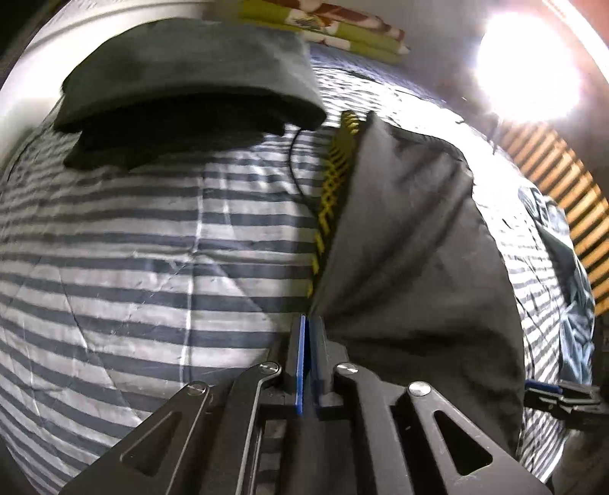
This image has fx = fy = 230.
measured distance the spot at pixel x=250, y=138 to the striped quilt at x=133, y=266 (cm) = 15
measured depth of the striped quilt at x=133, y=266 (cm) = 13
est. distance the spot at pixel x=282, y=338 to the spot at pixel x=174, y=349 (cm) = 6
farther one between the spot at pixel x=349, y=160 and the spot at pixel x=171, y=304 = spot at pixel x=349, y=160
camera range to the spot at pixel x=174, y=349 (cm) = 11
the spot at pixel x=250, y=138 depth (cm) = 20
